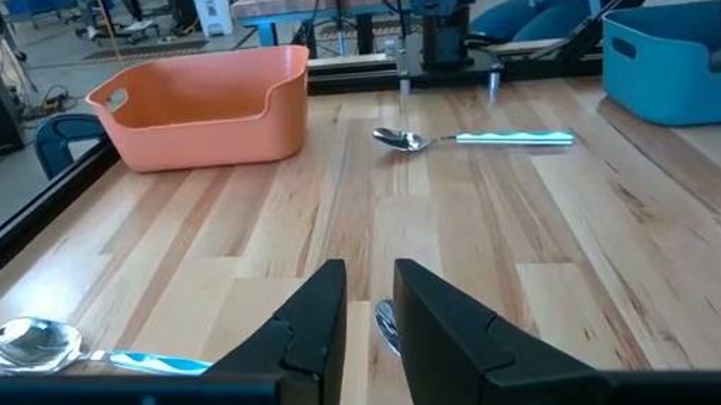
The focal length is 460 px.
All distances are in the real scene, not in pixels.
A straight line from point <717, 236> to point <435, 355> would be 298 millimetres long.
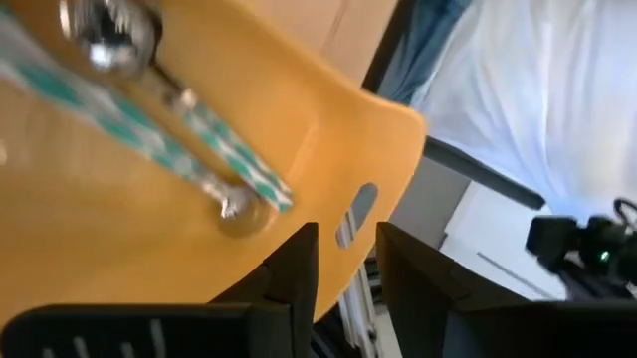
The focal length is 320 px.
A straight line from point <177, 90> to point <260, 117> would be 53 millimetres long.
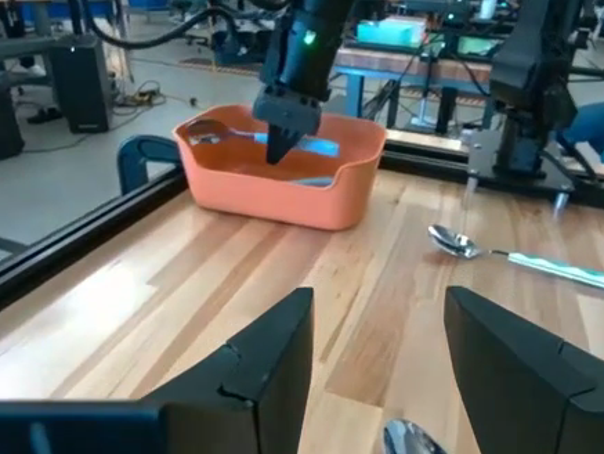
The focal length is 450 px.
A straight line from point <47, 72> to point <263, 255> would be 3583 millimetres long.
